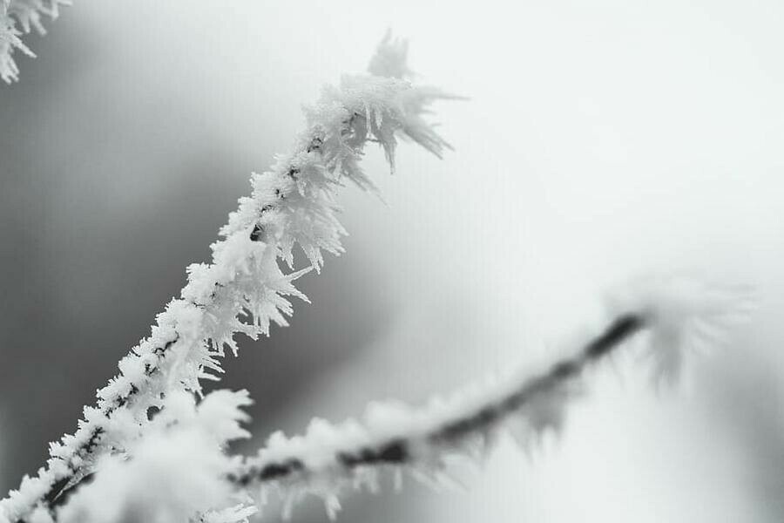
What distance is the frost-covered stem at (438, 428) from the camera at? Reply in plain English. Depth: 12.2 centimeters.
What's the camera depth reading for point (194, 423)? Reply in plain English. Around 14.3 centimeters.
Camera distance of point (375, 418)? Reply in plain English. I'd say 12.7 centimeters.
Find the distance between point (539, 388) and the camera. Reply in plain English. About 12.0 centimeters.
